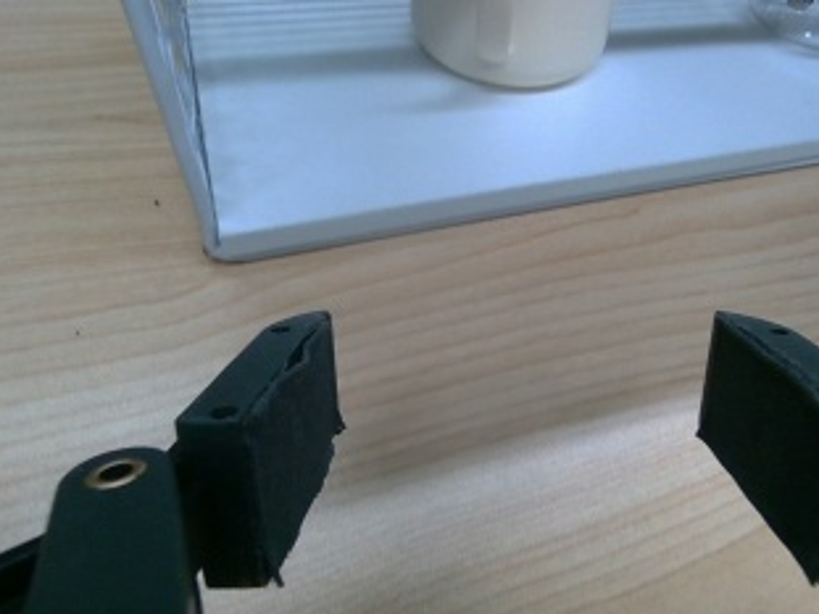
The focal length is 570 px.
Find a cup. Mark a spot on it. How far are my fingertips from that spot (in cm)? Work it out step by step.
Where the fingertips would meet: pixel (512, 354), depth ~ 11.4 cm
Cup: pixel (512, 43), depth ~ 21.7 cm
Forward = object depth - fingertip depth = 21.7 - 11.4 = 10.3 cm
Right of the fingertips ~ 0.9 cm
Down from the fingertips ~ -11.1 cm
Straight-line distance = sqrt(forward**2 + right**2 + down**2) = sqrt(10.3**2 + 0.9**2 + (-11.1)**2) = 15.2 cm
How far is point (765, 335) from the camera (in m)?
0.09
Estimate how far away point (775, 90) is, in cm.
25.7
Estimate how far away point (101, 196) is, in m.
0.19
